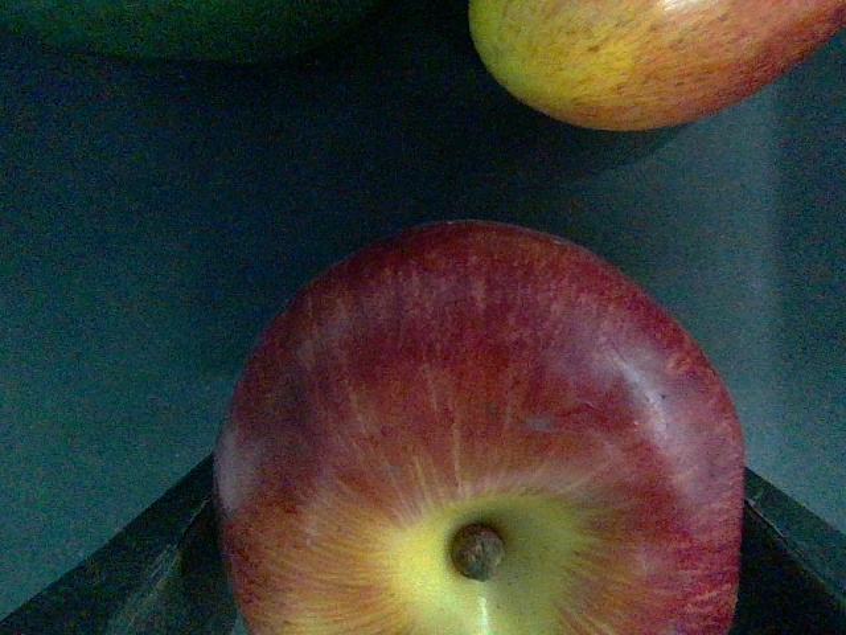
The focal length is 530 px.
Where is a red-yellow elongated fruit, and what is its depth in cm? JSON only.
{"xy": [635, 60], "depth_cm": 8.3}
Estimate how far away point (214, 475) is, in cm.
7.5
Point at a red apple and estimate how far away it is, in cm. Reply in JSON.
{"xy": [483, 438], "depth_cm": 6.2}
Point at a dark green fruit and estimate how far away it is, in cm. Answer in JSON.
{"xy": [187, 20], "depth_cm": 9.0}
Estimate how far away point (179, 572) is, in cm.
7.0
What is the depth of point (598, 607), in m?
0.064
